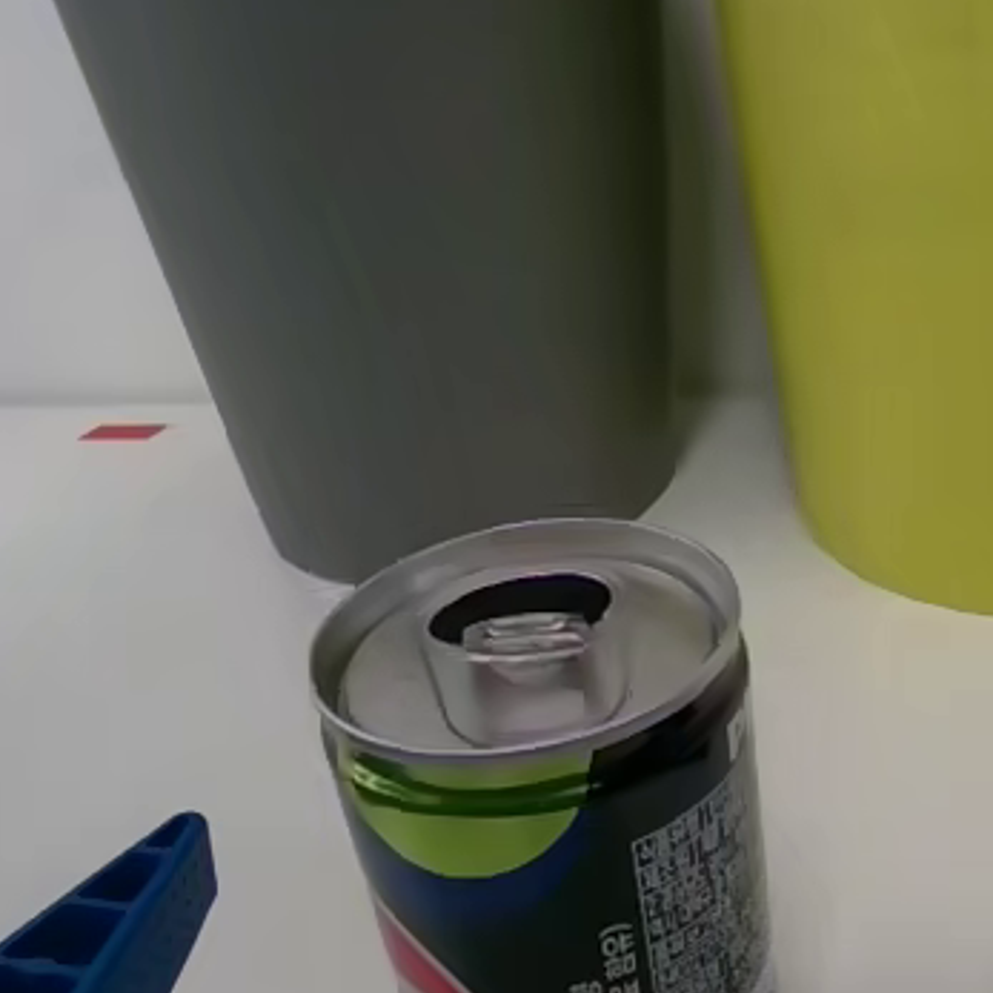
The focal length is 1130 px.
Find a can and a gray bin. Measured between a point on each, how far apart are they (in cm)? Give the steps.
Can: pixel (550, 802), depth ~ 11.6 cm
Gray bin: pixel (393, 110), depth ~ 29.4 cm
Difference in the image plane ~ 14.5 cm
Depth difference = 29.4 - 11.6 = 17.8 cm
Distance = sqrt(difference in the image plane**2 + depth difference**2) = sqrt(14.5**2 + 17.8**2) = 23.0 cm
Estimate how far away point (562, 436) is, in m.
0.358
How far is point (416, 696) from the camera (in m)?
0.128
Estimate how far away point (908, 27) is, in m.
0.243
